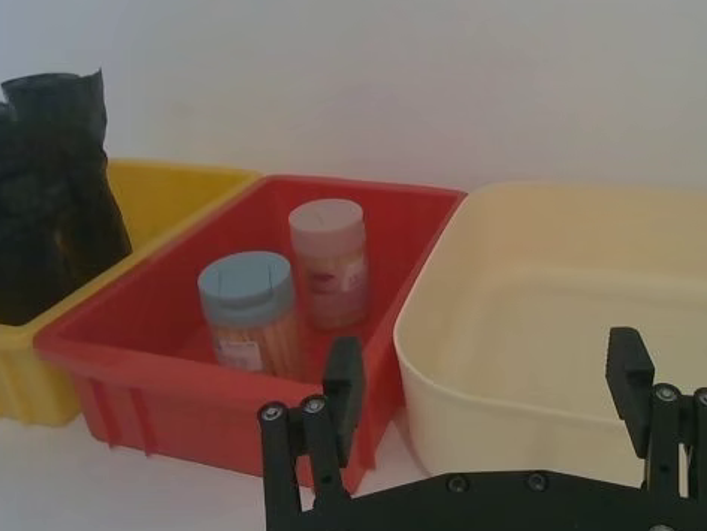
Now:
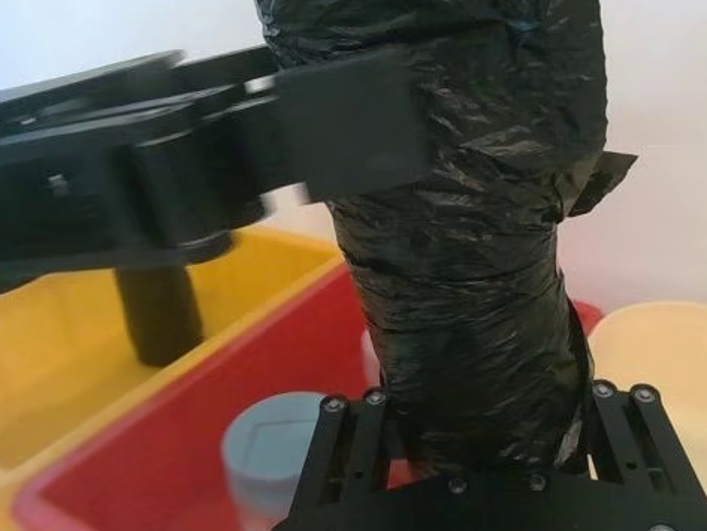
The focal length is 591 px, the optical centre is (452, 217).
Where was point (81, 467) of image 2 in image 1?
[84, 317]
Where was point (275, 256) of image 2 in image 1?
[196, 182]
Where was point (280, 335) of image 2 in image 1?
[218, 231]
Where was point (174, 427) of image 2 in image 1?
[146, 295]
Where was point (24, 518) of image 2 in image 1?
[52, 347]
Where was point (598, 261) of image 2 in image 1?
[463, 170]
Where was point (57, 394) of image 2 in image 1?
hidden
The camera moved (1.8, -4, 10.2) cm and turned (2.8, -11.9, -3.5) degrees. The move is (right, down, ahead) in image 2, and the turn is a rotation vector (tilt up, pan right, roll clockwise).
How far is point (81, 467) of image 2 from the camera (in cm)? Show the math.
Same point in image 1: (84, 317)
Lens distortion: small
With the camera's turn undone = (84, 317) rotated by (-2.8, 11.9, 3.5) degrees = (229, 319)
Shift in x = 229 - 81 = 148 px
Pixels from centre = 229 - 452 = -223 px
Depth = (focal length * move right - pixels from centre * move ahead) / shift = (591 * 1.8 - (-223) * 10.2) / 148 = (1063.8 - (-2274.6)) / 148 = 3338.4 / 148 = 22.6 cm
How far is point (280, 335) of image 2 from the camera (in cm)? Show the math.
Same point in image 1: (218, 231)
Lens distortion: small
With the camera's turn undone = (218, 231) rotated by (-2.8, 11.9, 3.5) degrees = (349, 248)
Shift in y = 248 - 335 = -87 px
Pixels from centre = 248 - 217 = 31 px
Depth = (focal length * move down - pixels from centre * move ahead) / shift = (591 * (-4) - 31 * 10.2) / (-87) = (-2364 - 316.2) / (-87) = -2680.2 / (-87) = 30.8 cm
